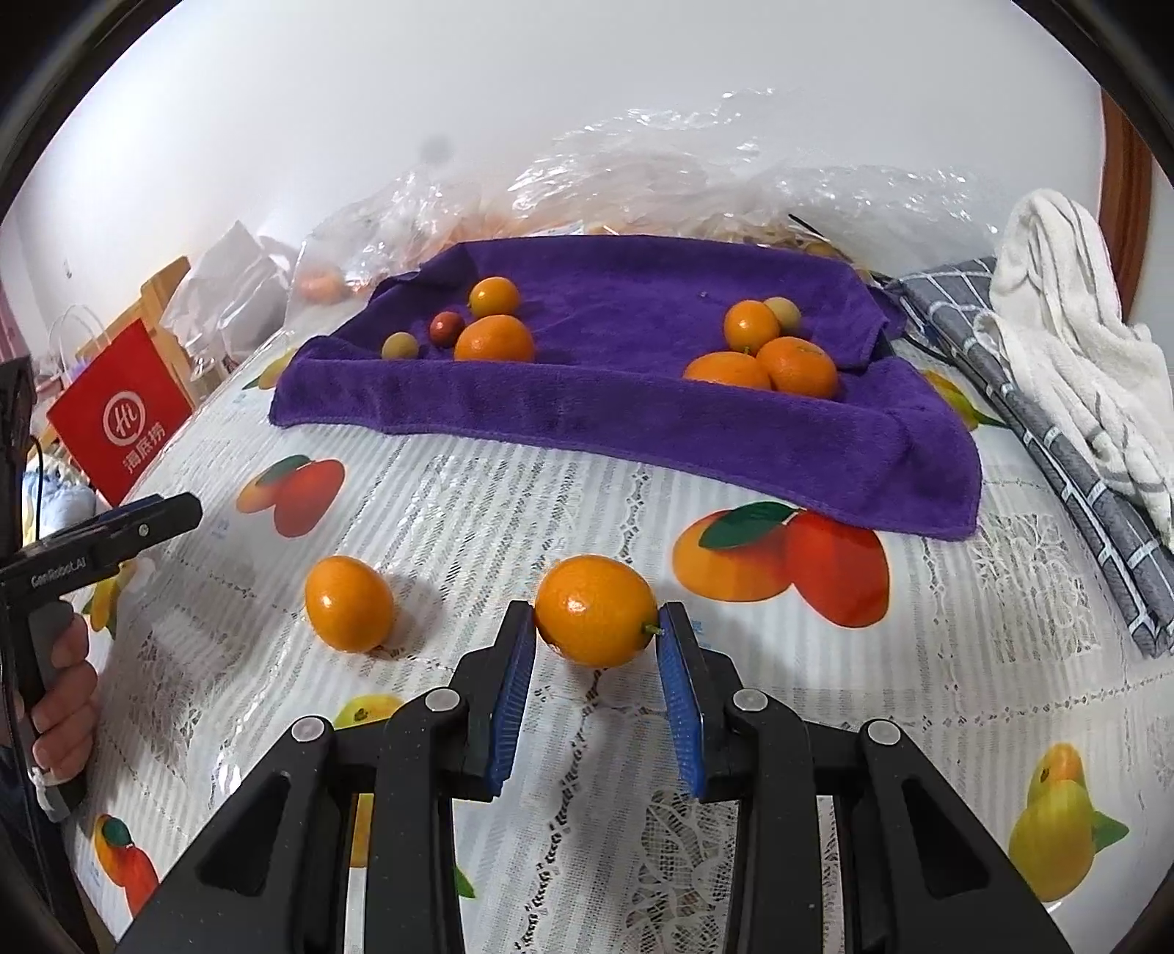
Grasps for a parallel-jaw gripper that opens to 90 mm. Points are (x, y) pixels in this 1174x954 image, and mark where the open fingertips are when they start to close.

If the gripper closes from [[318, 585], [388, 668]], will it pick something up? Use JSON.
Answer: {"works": true}

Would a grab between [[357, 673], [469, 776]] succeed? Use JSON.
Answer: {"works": false, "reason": "misses"}

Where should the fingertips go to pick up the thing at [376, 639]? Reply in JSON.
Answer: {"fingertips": [[313, 669], [409, 566]]}

